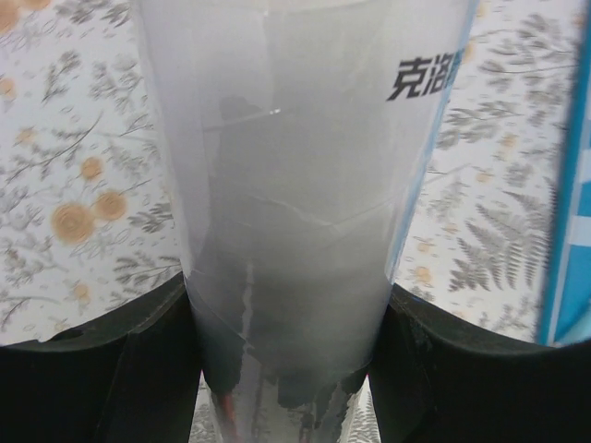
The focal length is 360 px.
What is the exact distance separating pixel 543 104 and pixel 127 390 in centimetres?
41.6

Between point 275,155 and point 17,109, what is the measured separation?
0.38 metres

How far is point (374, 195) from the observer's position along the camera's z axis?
79 mm

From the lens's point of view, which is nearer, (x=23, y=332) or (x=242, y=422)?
(x=242, y=422)

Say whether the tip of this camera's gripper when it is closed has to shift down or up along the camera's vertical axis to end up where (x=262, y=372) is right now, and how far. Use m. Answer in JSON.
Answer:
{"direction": "down", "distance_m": 0.018}

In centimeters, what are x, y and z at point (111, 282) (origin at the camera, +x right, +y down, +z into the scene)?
(-17.1, 5.6, 34.8)

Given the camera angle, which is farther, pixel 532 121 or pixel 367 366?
pixel 532 121

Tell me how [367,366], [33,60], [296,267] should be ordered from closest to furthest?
[296,267]
[367,366]
[33,60]

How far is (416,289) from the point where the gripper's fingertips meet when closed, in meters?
0.25

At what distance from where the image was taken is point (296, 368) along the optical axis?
87mm

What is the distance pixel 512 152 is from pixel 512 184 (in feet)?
0.10

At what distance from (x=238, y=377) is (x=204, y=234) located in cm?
3.9

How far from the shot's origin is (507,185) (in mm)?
349

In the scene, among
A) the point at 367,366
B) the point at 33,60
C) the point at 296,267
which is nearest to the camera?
the point at 296,267

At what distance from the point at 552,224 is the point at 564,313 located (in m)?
0.09

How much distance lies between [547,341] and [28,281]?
19.96 inches

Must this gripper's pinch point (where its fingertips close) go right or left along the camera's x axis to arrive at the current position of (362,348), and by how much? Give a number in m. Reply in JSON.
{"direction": "right", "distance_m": 0.021}

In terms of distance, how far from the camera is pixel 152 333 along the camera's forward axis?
0.08 meters

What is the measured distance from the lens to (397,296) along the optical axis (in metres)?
0.10

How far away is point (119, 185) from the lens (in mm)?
341

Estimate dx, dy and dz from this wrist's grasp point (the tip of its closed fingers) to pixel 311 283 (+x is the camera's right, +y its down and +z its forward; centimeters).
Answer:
(0.7, -0.5, -7.0)

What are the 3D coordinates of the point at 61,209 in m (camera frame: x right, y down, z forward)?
(-0.216, -0.015, 0.342)

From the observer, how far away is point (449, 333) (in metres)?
0.08

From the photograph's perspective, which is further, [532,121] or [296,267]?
[532,121]

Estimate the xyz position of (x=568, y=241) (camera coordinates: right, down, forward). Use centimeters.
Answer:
(26.5, 1.6, 33.9)

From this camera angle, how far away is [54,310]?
0.35 meters

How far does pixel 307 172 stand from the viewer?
7.1 cm
